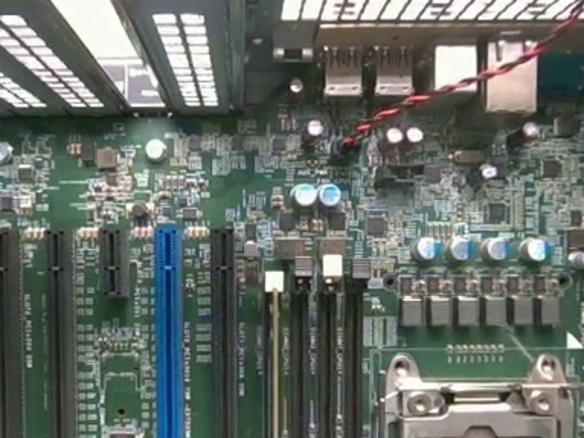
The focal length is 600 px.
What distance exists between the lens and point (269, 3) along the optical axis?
0.180 m

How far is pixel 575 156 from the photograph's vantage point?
0.239m

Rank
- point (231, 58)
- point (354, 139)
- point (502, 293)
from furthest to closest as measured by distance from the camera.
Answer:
point (502, 293)
point (354, 139)
point (231, 58)

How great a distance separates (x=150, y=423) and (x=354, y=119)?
0.139 m

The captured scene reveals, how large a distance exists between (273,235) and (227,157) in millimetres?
34

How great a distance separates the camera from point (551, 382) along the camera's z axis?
23.2 cm

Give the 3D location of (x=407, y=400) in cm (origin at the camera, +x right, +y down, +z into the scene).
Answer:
(4.3, 6.8, 22.3)

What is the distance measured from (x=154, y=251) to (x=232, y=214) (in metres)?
0.032

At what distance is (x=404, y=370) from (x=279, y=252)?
66 mm

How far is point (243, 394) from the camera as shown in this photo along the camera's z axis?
0.733ft

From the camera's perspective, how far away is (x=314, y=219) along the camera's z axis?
0.753 ft

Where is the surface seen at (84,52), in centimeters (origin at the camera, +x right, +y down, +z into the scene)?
(-5.5, -4.4, 15.9)

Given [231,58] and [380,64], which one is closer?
[231,58]

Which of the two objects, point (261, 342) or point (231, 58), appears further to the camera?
point (261, 342)

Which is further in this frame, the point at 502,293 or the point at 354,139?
the point at 502,293

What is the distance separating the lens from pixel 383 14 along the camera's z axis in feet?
0.631

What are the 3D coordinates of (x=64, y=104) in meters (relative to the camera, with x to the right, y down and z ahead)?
(-0.079, -0.040, 0.208)

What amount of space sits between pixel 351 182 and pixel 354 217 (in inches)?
0.52

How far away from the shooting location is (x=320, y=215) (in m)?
0.230

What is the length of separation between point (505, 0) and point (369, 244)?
92 millimetres

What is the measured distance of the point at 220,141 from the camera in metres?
0.229

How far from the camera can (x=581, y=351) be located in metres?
0.235

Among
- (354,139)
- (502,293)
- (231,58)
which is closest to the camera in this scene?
(231,58)
